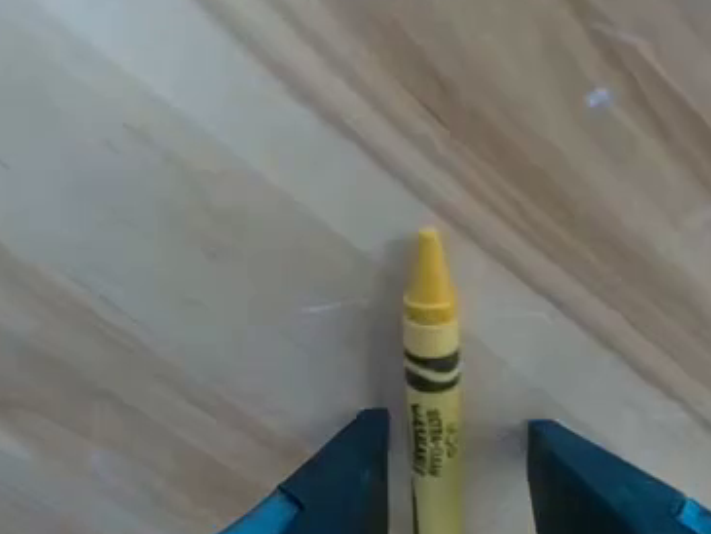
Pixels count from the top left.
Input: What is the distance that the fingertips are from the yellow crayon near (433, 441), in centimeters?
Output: It measures 1.0 centimeters.
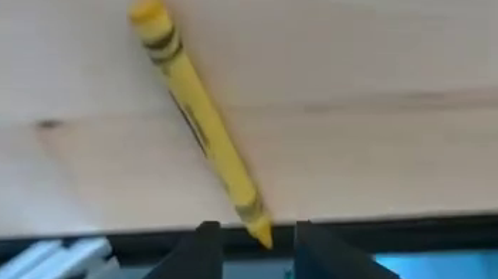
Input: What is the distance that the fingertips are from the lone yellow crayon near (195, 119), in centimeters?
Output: It measures 3.7 centimeters.
